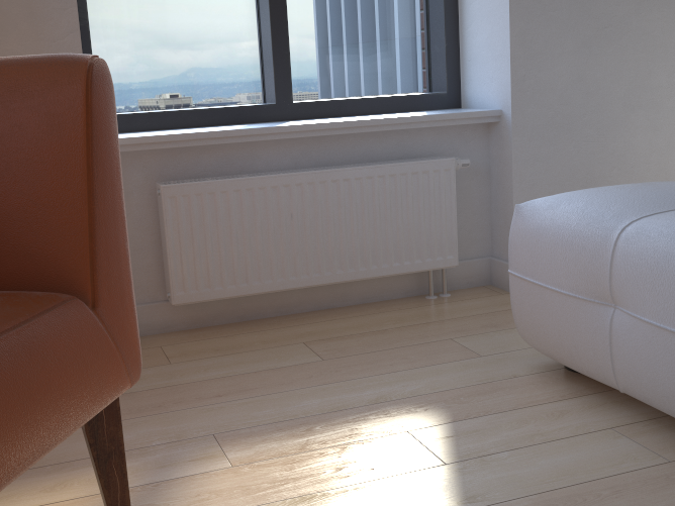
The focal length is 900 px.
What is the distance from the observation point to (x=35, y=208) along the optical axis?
1.33m

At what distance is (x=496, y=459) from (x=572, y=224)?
0.57 meters

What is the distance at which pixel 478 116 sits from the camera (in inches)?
114

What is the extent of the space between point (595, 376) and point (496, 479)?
461 mm

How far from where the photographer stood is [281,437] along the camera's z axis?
1.89 m

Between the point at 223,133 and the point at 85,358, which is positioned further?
the point at 223,133

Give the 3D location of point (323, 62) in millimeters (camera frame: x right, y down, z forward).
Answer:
(-47, -661, 3098)

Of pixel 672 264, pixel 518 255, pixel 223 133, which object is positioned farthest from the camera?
pixel 223 133

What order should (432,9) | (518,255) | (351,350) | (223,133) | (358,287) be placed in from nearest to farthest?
(518,255) → (351,350) → (223,133) → (358,287) → (432,9)

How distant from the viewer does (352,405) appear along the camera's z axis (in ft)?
6.71

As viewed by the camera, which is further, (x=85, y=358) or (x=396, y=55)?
(x=396, y=55)

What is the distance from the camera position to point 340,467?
1.73 meters

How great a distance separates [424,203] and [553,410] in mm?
1053

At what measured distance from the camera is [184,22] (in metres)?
2.92

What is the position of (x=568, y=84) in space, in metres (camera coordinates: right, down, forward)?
(0.75, -0.55, 2.91)

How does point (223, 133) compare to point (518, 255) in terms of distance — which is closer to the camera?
point (518, 255)

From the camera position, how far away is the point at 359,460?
1.76 metres

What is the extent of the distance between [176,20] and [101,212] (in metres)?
1.71

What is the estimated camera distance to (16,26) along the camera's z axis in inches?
91.4

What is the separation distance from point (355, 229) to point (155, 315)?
663 mm

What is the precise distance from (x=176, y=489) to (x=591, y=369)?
0.93 metres

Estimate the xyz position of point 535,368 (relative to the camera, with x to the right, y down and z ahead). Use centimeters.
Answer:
(49, 29, 222)

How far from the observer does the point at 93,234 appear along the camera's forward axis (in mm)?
1338
